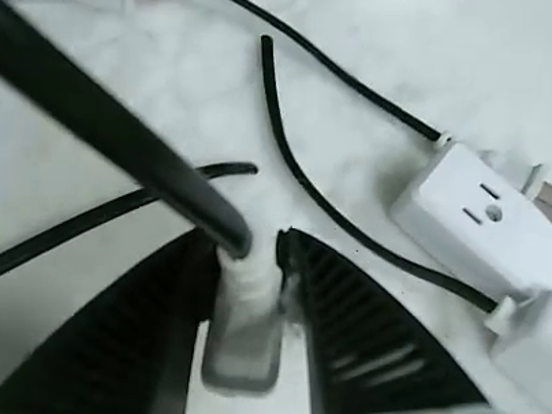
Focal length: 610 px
Q: how far away is the socket block at 476,207 from the camera in this shot
A: Approx. 178 mm
Q: how far away is the spot at 15,409 from the camera in this shot
A: Approx. 84 mm
Q: how far away is the plug at 241,327 from the camera in this shot
A: Approx. 121 mm
Q: how far away is the spot at 176,130 from the camera in this shot
A: Approx. 188 mm
Q: how far away is the spot at 532,84 from the camera in this shot
A: Approx. 230 mm
Q: how far away is the spot at 544,129 from the camera in this shot
A: Approx. 222 mm
Q: What depth does the camera see the spot at 498,168 at?
A: Approx. 205 mm
Q: Depth estimate for the spot at 342,276, please.
A: Approx. 119 mm
